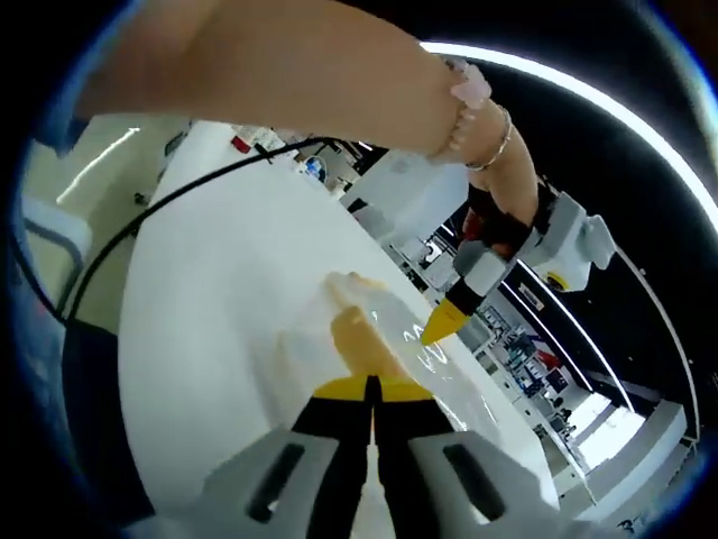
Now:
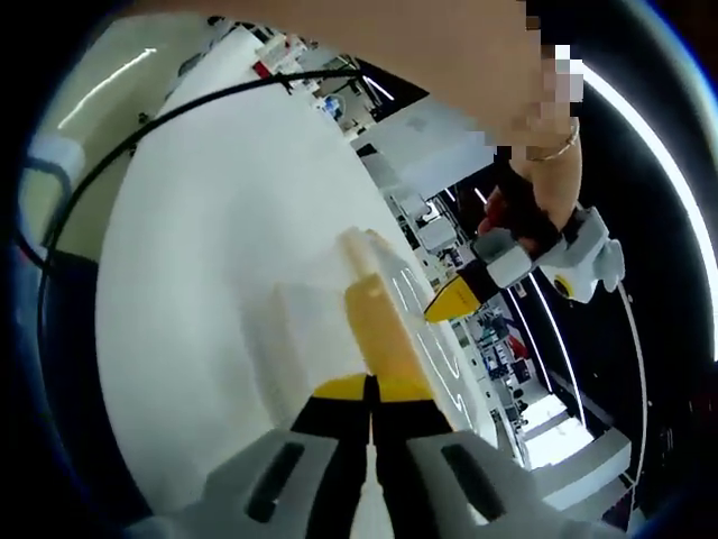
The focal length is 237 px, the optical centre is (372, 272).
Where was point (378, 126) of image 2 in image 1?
[363, 179]
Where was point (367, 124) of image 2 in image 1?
[352, 179]
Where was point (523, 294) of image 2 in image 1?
[541, 307]
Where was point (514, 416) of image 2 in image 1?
[560, 425]
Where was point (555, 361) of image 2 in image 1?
[588, 359]
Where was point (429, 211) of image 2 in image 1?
[430, 251]
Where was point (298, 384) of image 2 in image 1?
hidden
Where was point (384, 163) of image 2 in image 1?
[376, 214]
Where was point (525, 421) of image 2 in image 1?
[573, 427]
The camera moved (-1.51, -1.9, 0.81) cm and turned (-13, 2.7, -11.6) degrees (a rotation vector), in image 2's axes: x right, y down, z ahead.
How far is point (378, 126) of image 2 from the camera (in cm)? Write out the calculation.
In image 1: (363, 179)
Lens distortion: too large to triangulate
Estimated depth ≈ 320.7 cm
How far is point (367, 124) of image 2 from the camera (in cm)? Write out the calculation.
In image 1: (352, 179)
Lens distortion: too large to triangulate
Estimated depth ≈ 343.8 cm
